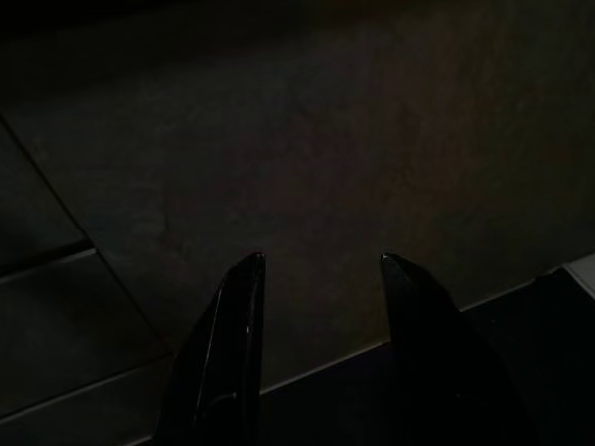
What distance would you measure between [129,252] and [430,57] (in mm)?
326

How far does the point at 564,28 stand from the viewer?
393 millimetres

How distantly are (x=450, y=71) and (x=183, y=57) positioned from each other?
24.0 cm

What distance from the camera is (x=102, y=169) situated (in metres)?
0.321

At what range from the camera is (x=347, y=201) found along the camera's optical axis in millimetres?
462

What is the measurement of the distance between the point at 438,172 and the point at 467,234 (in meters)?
0.181

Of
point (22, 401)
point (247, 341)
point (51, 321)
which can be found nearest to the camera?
point (247, 341)

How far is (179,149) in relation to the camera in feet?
1.095

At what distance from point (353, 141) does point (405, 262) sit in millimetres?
307

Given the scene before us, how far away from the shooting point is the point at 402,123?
405mm

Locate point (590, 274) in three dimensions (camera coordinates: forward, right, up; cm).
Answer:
(90.8, 62.1, -10.8)

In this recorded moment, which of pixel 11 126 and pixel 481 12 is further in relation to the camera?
pixel 481 12

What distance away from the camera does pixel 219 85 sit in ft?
1.004

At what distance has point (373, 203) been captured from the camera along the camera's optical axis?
1.585 feet

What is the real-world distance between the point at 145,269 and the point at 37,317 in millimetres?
117

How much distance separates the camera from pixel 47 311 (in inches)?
16.41

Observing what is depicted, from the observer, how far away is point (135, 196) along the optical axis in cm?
35.3

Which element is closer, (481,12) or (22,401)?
(481,12)

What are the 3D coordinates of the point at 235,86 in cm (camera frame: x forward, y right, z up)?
(31.1, -4.7, 10.3)

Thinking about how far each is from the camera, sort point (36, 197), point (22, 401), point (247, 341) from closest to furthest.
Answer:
point (247, 341) → point (36, 197) → point (22, 401)

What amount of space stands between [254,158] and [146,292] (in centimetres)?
19.9

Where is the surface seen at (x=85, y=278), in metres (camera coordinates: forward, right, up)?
(0.402, -0.205, -0.053)

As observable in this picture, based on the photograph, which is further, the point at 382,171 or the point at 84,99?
the point at 382,171
